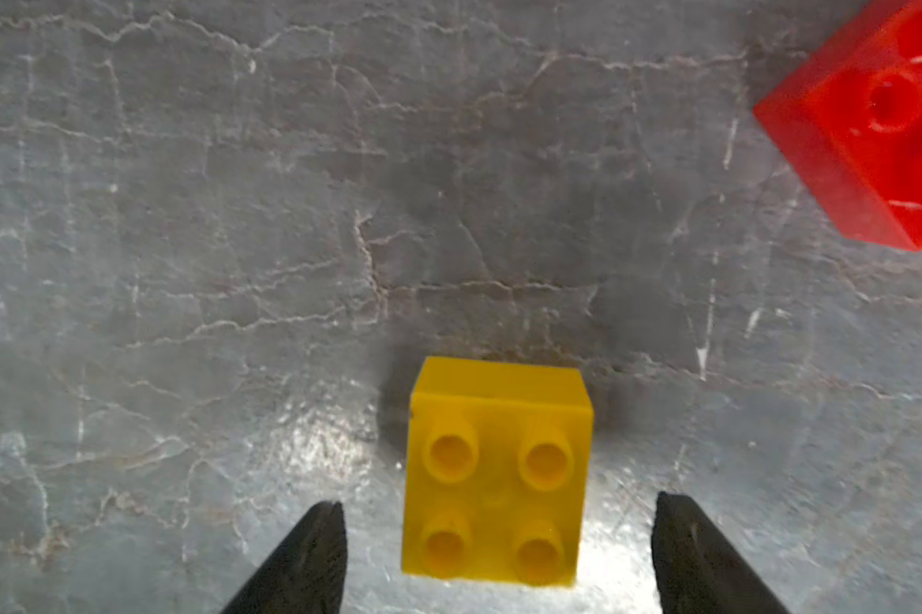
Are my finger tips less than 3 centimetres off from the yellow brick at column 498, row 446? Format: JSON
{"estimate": true}
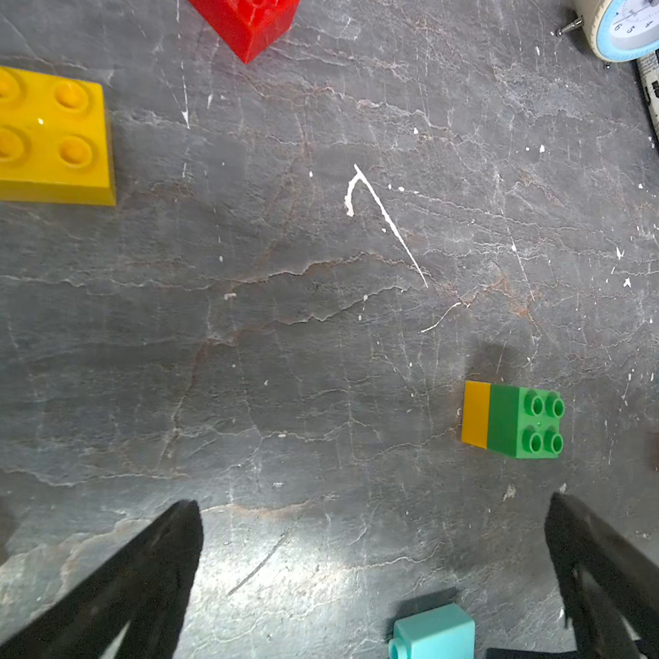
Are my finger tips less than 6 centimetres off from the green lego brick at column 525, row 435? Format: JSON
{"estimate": false}
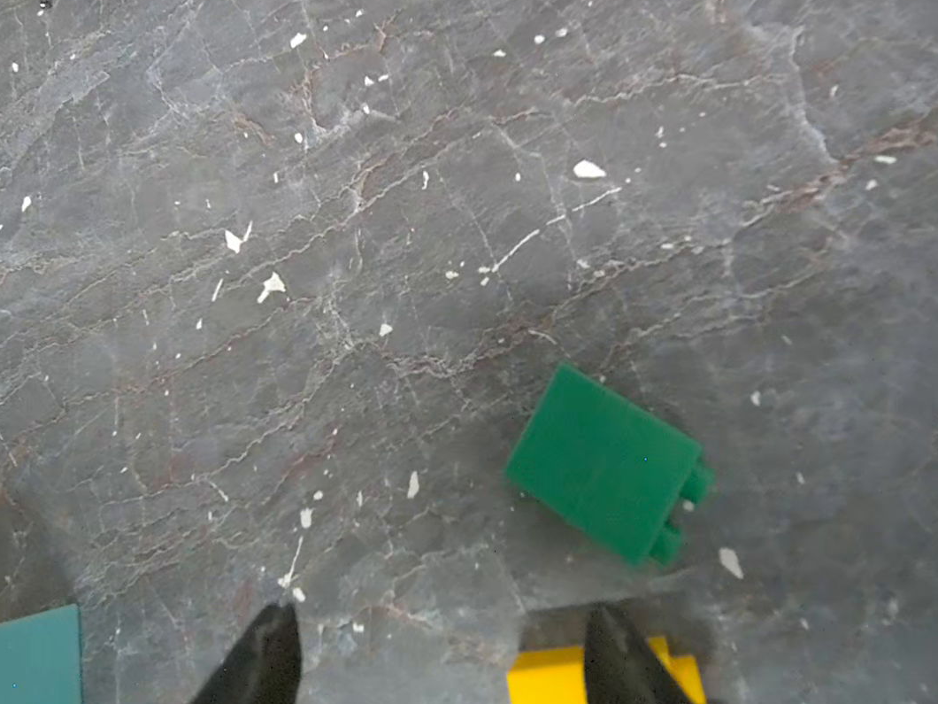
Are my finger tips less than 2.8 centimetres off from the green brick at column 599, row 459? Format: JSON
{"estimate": false}
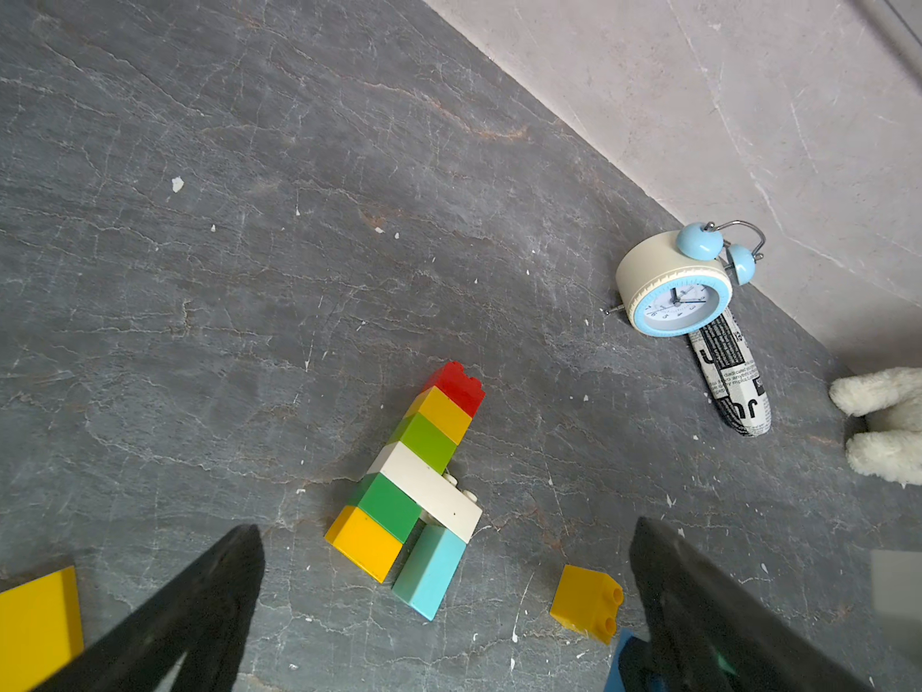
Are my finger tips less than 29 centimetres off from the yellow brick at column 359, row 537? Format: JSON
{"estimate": true}
